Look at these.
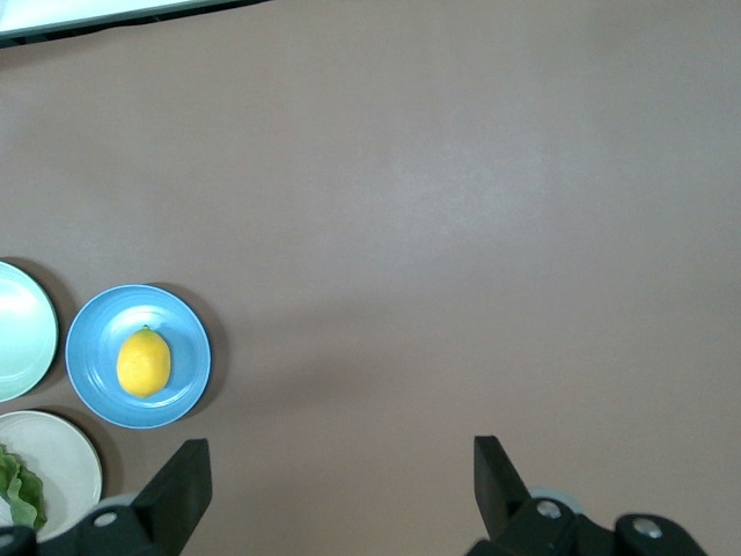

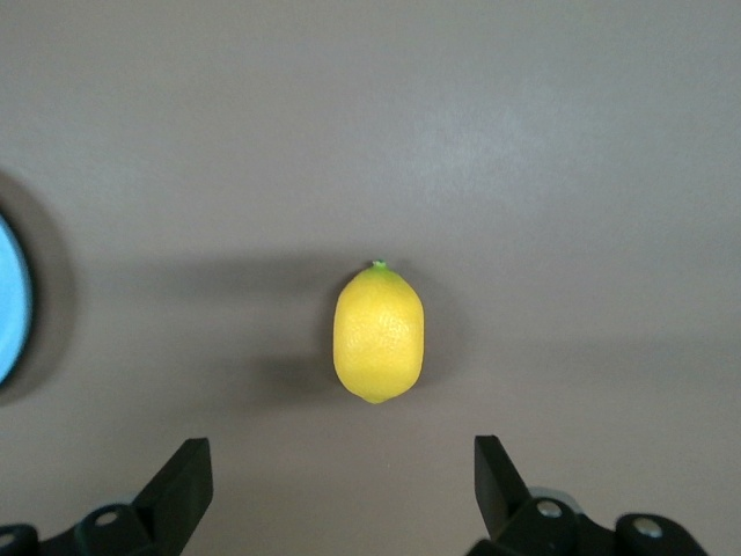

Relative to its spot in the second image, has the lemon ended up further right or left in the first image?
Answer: left
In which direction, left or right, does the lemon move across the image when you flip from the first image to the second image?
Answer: right
